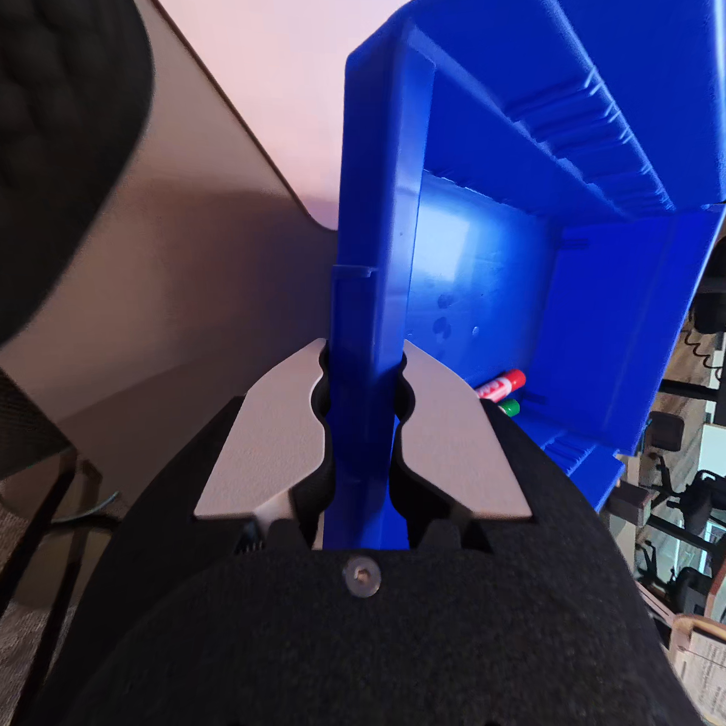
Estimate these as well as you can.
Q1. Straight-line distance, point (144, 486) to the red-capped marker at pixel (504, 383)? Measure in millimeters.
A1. Around 269 millimeters.

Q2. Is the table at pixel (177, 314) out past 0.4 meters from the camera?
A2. No.

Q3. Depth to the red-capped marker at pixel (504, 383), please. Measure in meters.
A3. Around 0.268 meters.

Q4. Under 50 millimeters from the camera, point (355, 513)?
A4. No.

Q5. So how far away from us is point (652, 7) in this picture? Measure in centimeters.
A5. Around 7.8 centimeters.

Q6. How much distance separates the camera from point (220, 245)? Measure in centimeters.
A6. Around 16.3 centimeters.

